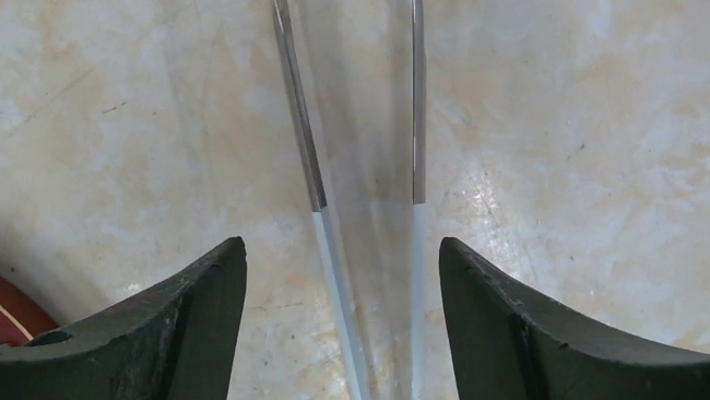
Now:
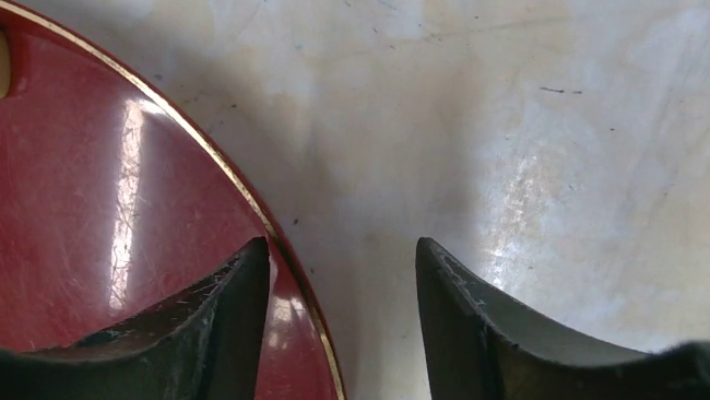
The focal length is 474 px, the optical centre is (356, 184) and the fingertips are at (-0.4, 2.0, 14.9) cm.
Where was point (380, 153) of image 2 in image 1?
[38, 199]
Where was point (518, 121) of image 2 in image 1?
[101, 138]
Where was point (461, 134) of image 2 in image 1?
[77, 162]
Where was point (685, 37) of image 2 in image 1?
[160, 43]
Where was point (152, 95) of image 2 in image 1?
out of view
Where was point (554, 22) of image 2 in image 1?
[88, 74]
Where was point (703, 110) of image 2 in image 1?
[195, 76]
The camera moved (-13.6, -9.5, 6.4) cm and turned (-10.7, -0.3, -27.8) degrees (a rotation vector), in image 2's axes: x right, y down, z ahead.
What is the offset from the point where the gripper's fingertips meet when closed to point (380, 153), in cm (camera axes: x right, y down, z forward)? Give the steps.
Match in image 1: (38, 199)
Lens distortion: small
Corrected for the turn = (38, 199) rotated by (10.7, 0.3, 27.8) degrees = (81, -43)
Shift in x = 81 - 380 = -299 px
Pixels from centre = 81 - 356 = -275 px
Depth = (focal length * move right - pixels from centre * move ahead) / shift = (474 * (-13.6) - (-275) * 6.4) / (-299) = (-6446.4 - (-1760)) / (-299) = -4686.4 / (-299) = 15.7 cm
Right of the camera = (x - centre x) * depth / focal length = (380 - 356) * 15.7 / 474 = 0.8 cm
Down from the camera = (y - centre y) * depth / focal length = (153 - 184) * 15.7 / 474 = -1.0 cm
From the fingertips = (right, down, depth) - fingertips = (0.8, -1.0, 15.7) - (-0.4, 2.0, 14.9) = (1.2, -3.0, 0.8) cm
Between the fingers? no
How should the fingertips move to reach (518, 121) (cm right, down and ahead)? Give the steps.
Match in image 1: (101, 138)
Lens distortion: small
Corrected for the turn = (101, 138) rotated by (10.7, 0.3, 27.8) degrees = (164, -73)
Shift in x = 164 - 518 = -354 px
Pixels from centre = 164 - 356 = -192 px
Depth = (focal length * move right - pixels from centre * move ahead) / shift = (474 * (-13.6) - (-192) * 6.4) / (-354) = (-6446.4 - (-1228.8)) / (-354) = -5217.6 / (-354) = 14.7 cm
Right of the camera = (x - centre x) * depth / focal length = (518 - 356) * 14.7 / 474 = 5.0 cm
Down from the camera = (y - centre y) * depth / focal length = (121 - 184) * 14.7 / 474 = -2.0 cm
From the fingertips = (right, down, depth) - fingertips = (5.0, -2.0, 14.7) - (-0.4, 2.0, 14.9) = (5.4, -4.0, -0.2) cm
Between the fingers? no
